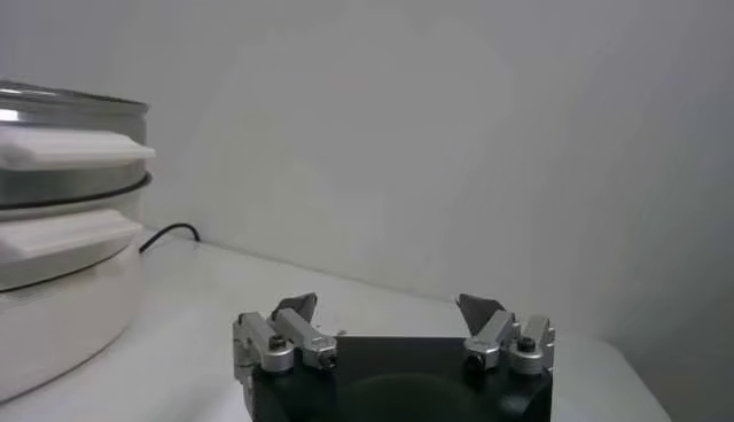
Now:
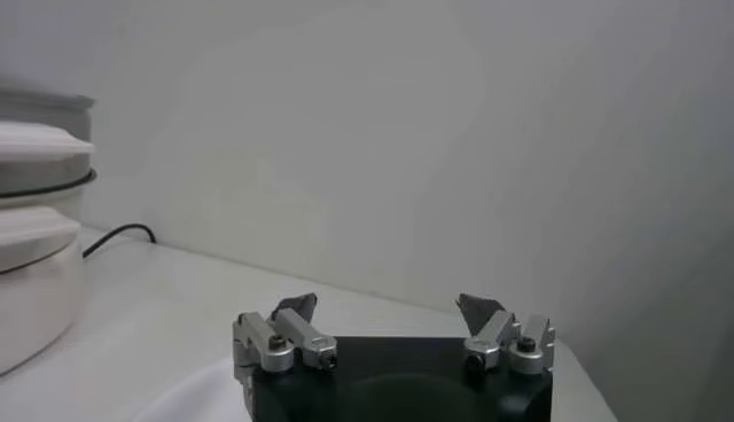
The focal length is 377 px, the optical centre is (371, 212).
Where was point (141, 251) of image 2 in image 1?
[186, 250]
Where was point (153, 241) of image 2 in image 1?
[196, 239]
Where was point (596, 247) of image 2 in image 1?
[649, 247]
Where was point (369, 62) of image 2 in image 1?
[409, 60]
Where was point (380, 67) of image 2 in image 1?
[420, 65]
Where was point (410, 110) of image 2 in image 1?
[450, 108]
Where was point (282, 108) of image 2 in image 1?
[321, 108]
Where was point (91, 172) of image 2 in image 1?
[146, 175]
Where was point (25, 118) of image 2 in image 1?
[93, 126]
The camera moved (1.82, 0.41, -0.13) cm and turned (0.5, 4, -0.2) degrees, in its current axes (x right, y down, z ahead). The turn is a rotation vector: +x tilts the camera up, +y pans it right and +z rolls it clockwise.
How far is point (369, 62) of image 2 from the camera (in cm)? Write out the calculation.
Same point in image 1: (409, 60)
Lens distortion: small
Without the rotation = (409, 60) rotated by (-0.5, -4, 0.2) degrees = (383, 65)
Shift in x = 383 - 369 = 14 px
Pixels from centre = 383 - 371 = 12 px
Depth = (focal length · move right - pixels from centre · move ahead) / shift = (377 · 1.82 - 12 · (-0.13)) / 14 = (686.14 - (-1.56)) / 14 = 687.7 / 14 = 49.1 cm
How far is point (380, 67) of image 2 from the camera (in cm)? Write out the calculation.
Same point in image 1: (420, 65)
Lens distortion: small
Without the rotation = (420, 65) rotated by (-0.5, -4, 0.2) degrees = (394, 70)
Shift in x = 394 - 380 = 14 px
Pixels from centre = 394 - 371 = 23 px
Depth = (focal length · move right - pixels from centre · move ahead) / shift = (377 · 1.82 - 23 · (-0.13)) / 14 = (686.14 - (-2.99)) / 14 = 689.13 / 14 = 49.2 cm
